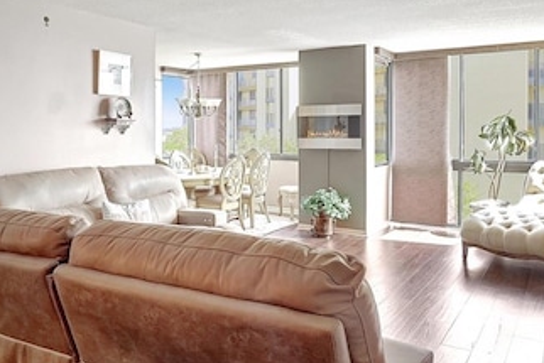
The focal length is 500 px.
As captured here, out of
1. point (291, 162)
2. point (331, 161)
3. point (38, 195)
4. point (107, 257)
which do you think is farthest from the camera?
point (291, 162)

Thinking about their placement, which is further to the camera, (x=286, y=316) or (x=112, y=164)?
(x=112, y=164)

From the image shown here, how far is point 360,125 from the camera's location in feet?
20.4

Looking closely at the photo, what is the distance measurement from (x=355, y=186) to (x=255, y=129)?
2688mm

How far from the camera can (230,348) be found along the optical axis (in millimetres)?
1280

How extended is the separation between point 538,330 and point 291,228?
3641mm

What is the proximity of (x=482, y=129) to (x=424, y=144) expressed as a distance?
0.75 metres

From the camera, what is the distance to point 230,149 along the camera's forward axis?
28.6 feet

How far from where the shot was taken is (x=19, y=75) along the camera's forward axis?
3.85 meters

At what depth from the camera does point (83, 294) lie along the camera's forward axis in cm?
155

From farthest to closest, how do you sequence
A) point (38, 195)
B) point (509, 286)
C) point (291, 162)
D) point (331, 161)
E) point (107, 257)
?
1. point (291, 162)
2. point (331, 161)
3. point (509, 286)
4. point (38, 195)
5. point (107, 257)

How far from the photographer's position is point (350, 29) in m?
5.15

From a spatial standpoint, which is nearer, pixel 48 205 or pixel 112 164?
pixel 48 205

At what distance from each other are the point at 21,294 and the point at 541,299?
3.72 metres

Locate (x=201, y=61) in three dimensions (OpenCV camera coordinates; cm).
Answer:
(-111, -192, 767)

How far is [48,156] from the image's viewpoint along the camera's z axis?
13.6 ft

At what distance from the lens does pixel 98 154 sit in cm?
461

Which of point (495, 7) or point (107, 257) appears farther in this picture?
point (495, 7)

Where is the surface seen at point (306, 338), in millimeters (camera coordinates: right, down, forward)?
(77, 345, 1146)

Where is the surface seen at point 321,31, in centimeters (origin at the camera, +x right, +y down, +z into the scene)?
(54, -165, 526)

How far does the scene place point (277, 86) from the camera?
814 cm

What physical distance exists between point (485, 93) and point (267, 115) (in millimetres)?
3418

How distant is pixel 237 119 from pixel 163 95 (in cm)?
138
